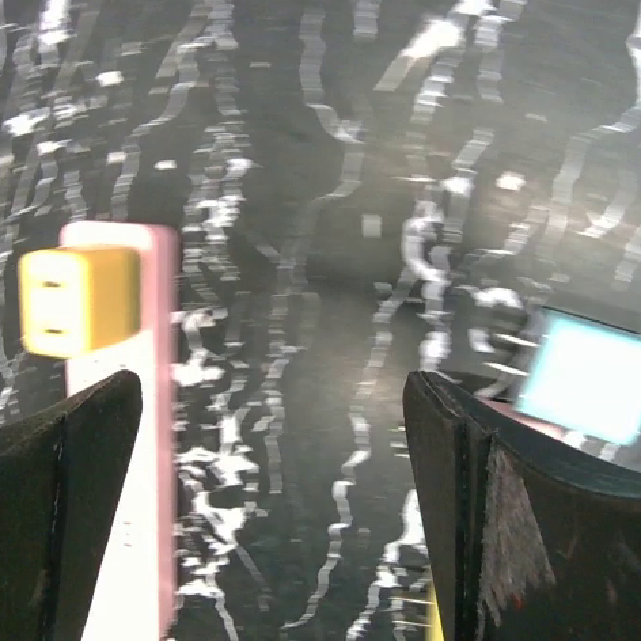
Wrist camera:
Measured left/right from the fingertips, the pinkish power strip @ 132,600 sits 8 centimeters left.
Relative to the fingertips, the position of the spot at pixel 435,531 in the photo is lower.
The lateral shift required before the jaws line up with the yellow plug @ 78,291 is 7 centimeters left.
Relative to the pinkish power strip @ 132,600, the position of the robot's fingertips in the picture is higher.
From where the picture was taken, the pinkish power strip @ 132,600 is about 28 centimeters away.
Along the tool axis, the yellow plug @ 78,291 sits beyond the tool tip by 5 centimeters.
